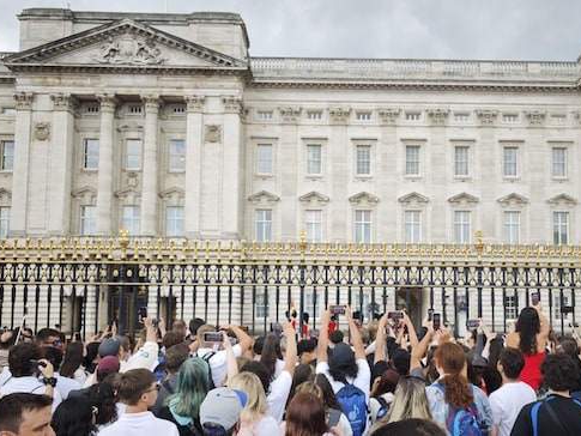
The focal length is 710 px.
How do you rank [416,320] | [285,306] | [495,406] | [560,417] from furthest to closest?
[416,320], [285,306], [495,406], [560,417]

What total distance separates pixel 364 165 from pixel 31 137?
20.8m

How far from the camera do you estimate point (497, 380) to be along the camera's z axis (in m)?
7.27

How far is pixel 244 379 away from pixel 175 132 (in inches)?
1649

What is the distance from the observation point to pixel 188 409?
5762mm

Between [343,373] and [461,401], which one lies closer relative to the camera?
[461,401]

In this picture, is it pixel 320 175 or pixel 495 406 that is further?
pixel 320 175

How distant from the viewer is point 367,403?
676 cm

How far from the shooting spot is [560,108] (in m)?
46.2

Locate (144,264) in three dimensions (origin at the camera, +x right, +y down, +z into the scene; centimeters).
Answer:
(-260, 82, 1294)

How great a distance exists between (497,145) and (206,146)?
18924 mm

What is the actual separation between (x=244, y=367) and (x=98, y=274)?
9032 mm

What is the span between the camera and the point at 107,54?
4450cm

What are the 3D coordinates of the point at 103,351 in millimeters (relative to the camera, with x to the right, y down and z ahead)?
(-2219, 1590, 8648)

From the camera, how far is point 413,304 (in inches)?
1683

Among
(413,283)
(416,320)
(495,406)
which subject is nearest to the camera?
(495,406)

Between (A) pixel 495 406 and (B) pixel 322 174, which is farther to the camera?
(B) pixel 322 174

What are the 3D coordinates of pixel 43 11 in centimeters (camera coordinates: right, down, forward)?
(-1544, -1296, 4578)

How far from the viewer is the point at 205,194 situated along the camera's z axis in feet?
144

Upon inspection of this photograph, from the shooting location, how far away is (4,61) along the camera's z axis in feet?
144

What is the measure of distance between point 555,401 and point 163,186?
42.0 meters

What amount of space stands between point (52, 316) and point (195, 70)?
56.2ft

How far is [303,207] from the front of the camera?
152ft
